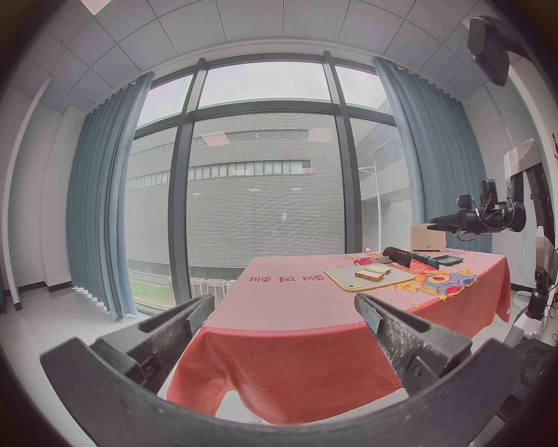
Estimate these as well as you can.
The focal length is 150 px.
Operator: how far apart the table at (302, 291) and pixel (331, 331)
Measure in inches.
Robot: 6.6 in.
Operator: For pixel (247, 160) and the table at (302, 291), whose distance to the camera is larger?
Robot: Pixel (247, 160).
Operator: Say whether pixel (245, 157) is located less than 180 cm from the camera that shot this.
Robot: Yep.
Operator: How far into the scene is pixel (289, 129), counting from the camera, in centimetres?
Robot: 118.4 cm.
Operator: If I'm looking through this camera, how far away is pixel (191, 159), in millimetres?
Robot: 1183 mm.
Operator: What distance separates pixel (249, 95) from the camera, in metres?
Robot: 1.175 m.
